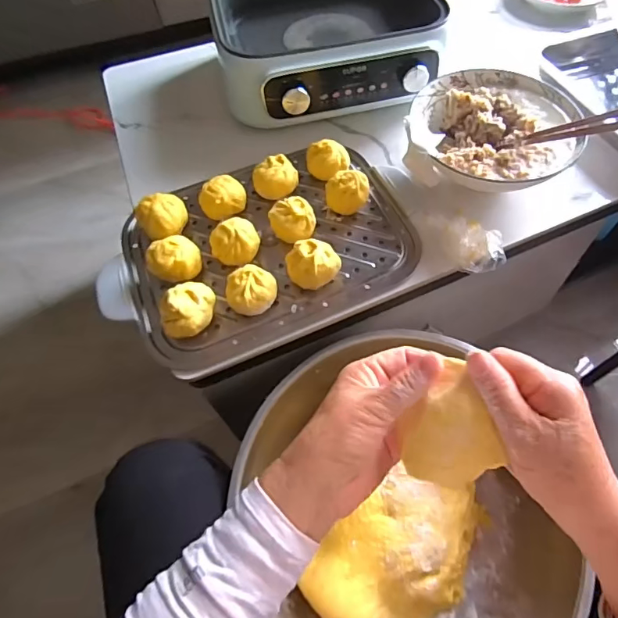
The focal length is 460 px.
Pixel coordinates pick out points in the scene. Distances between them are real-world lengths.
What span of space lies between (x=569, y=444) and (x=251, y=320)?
0.32 metres

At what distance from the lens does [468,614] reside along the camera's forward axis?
49.0cm

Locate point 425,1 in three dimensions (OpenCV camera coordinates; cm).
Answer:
(17.0, -44.9, 59.9)

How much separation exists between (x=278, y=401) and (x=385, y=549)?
6.50 inches

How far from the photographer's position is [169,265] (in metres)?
0.49

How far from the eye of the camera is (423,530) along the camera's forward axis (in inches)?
18.35

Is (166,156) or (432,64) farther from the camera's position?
(166,156)

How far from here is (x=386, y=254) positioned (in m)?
0.52

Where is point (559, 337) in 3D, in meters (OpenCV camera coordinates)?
(0.536, 0.056, 0.960)

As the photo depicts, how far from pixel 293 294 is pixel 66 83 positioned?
141.3 cm

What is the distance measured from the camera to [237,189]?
0.55 m

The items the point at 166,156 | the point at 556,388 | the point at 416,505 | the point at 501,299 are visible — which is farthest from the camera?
the point at 501,299

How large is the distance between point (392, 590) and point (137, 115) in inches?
26.53

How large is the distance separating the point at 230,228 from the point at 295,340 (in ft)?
0.46

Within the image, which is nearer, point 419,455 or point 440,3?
point 419,455

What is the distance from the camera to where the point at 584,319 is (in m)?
0.95

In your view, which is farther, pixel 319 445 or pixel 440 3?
pixel 440 3

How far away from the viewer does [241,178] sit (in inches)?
23.55

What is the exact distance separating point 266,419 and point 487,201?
35.6 cm

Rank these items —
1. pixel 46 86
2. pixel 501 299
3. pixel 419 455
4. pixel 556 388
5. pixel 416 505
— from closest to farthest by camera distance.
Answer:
pixel 556 388, pixel 419 455, pixel 416 505, pixel 501 299, pixel 46 86

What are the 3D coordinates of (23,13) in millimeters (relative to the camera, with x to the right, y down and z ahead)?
(-819, -856, 1290)

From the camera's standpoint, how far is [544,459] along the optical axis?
275 millimetres

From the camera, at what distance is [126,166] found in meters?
0.62
